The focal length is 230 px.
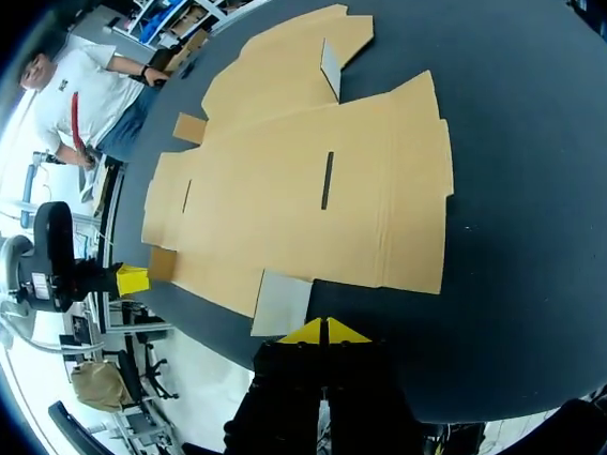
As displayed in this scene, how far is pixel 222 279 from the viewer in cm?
19.0

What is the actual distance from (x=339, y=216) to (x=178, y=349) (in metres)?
2.029

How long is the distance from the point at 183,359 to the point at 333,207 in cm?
198.1

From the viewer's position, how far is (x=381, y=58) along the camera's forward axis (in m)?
0.151

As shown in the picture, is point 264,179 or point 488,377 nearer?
point 488,377

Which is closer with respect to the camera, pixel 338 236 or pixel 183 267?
pixel 338 236

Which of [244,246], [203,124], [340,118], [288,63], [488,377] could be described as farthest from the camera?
[203,124]

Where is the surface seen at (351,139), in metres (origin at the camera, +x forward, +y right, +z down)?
(0.150, 0.034, -0.063)

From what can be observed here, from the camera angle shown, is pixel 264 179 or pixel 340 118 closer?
pixel 340 118

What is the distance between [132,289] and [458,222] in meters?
0.279

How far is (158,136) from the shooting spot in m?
0.393

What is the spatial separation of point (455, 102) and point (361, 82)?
0.259ft

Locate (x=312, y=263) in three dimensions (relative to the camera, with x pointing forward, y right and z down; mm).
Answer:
(148, 6, 24)

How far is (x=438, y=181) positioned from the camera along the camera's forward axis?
113mm

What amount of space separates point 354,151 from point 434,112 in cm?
6.3

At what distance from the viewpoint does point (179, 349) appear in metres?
1.486

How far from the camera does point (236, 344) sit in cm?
17.4

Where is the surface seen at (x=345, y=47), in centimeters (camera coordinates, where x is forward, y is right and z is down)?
(17.1, 3.8, -18.3)

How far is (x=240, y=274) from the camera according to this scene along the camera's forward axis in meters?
0.180

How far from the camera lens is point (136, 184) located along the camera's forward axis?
1.355 feet

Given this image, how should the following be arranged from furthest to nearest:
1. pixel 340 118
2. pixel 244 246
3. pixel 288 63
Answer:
pixel 288 63, pixel 244 246, pixel 340 118

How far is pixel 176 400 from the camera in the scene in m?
1.502

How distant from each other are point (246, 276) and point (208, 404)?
1843 millimetres
